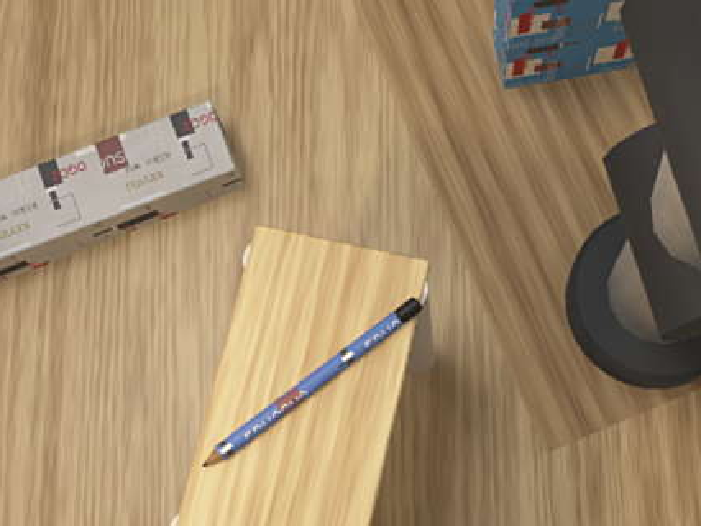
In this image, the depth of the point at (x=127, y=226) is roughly seventy-six centimetres.
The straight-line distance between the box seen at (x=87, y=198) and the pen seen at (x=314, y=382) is twenty-seven centimetres.
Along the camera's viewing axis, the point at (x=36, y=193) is seventy-four centimetres out.
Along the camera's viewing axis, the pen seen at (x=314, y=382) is fifty-three centimetres out.
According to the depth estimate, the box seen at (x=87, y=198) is seventy-four centimetres from the camera.
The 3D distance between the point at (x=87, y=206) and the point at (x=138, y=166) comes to four centimetres.
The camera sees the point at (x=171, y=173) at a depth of seventy-four centimetres.
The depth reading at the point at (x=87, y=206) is seventy-four centimetres.
